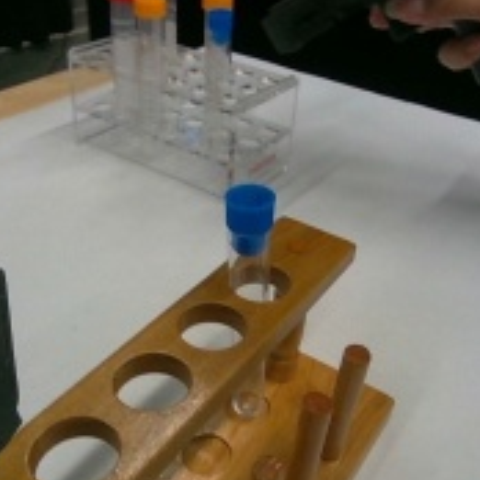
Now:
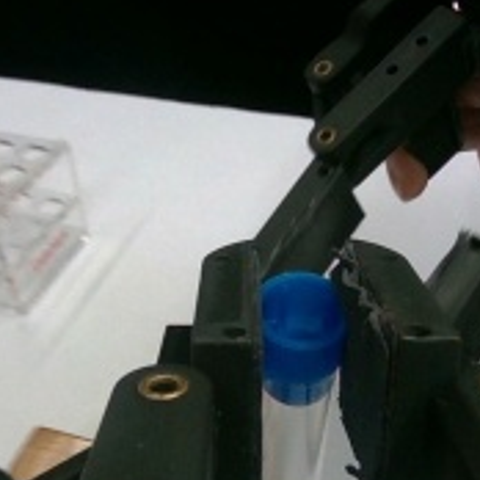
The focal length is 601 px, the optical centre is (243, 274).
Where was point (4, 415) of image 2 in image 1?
[208, 264]
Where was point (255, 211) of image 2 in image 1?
[434, 180]
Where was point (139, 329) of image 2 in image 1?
hidden
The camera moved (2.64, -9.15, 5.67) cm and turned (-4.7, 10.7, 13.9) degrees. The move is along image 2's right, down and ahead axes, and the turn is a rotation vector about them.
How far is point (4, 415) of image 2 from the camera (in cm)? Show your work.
Match in image 1: (208, 264)
Lens distortion: small
Corrected for the turn = (208, 264) rotated by (4.7, -10.7, -13.9) degrees = (86, 237)
Disparity in y = 237 − 415 = -178 px
Pixels from centre = 237 − 274 = -37 px
Depth = (focal length × move down − pixels from centre × move ahead) ÷ disparity = (601 × (-9.15) − (-37) × 5.67) ÷ (-178) = (-5499.15 − (-209.79)) ÷ (-178) = -5289.36 ÷ (-178) = 29.7 cm
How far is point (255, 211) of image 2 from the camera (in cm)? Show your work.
Match in image 1: (434, 180)
Lens distortion: small
Corrected for the turn = (434, 180) rotated by (4.7, -10.7, -13.9) degrees = (286, 104)
Disparity in y = 104 − 211 = -107 px
Pixels from centre = 104 − 274 = -170 px
Depth = (focal length × move down − pixels from centre × move ahead) ÷ disparity = (601 × (-9.15) − (-170) × 5.67) ÷ (-107) = (-5499.15 − (-963.9)) ÷ (-107) = -4535.25 ÷ (-107) = 42.4 cm
